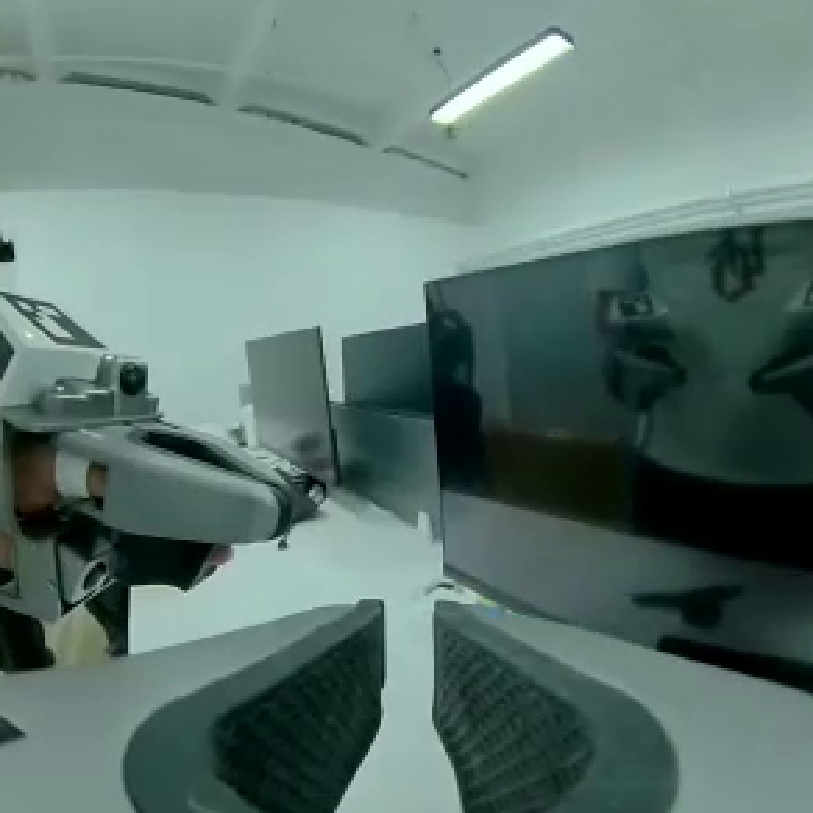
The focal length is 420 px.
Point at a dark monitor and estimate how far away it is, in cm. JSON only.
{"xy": [285, 368], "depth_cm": 110.0}
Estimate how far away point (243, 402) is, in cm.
235.4
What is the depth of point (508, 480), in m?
0.42
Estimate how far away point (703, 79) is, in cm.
229.1
